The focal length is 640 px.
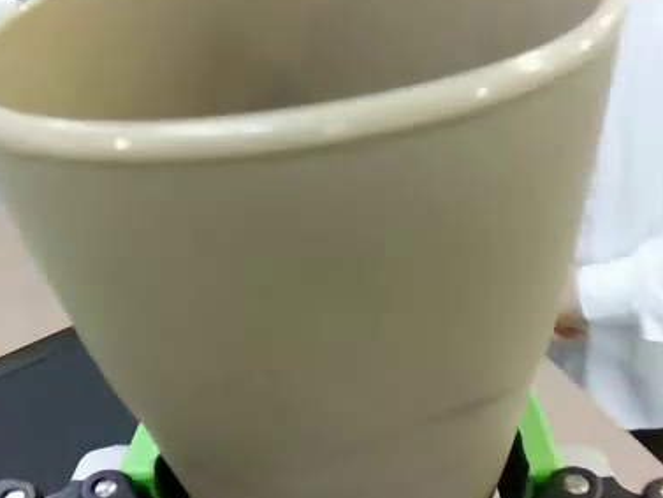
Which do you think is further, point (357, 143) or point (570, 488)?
point (570, 488)

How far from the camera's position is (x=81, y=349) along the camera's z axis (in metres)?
0.603

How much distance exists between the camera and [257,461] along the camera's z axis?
79 millimetres

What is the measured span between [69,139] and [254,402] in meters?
0.035

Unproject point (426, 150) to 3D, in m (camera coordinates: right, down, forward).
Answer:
(0.007, -0.007, 0.047)

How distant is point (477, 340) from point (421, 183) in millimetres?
25

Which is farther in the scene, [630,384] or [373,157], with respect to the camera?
[630,384]

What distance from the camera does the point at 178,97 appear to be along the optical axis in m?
0.107

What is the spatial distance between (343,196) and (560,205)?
2.5 cm

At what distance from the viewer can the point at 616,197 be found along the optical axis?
0.599 meters

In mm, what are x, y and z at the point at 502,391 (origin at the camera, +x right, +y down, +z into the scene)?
(22, 18, 79)

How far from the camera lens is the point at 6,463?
0.500 metres

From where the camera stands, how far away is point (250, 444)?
0.248 ft

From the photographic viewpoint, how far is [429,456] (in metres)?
0.082

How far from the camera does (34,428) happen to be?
531 mm

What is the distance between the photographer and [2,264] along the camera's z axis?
0.778m

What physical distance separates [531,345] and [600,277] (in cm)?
57.7

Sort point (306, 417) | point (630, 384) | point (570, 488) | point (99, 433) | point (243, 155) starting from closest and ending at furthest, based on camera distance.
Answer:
point (243, 155)
point (306, 417)
point (570, 488)
point (99, 433)
point (630, 384)

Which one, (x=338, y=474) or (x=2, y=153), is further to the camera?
(x=338, y=474)

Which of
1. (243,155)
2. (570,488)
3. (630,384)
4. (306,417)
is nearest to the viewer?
(243,155)

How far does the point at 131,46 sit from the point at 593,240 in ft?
2.049

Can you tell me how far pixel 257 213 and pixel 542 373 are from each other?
0.479m

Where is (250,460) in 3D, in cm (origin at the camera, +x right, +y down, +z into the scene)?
(-1.0, 2.7, 7.9)
